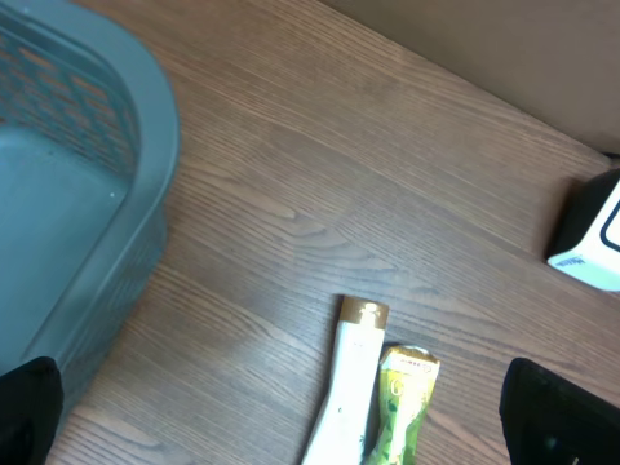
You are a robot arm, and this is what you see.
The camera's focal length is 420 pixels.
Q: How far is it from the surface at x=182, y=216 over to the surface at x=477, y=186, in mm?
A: 346 millimetres.
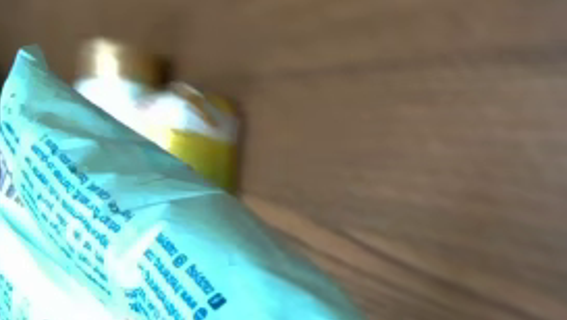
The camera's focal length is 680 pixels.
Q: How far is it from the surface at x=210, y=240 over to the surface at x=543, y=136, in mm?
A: 211 millimetres.
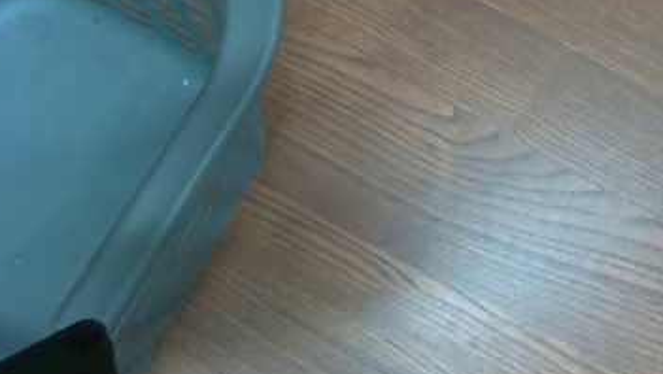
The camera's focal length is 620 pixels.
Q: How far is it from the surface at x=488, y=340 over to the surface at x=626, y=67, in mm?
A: 240 millimetres.
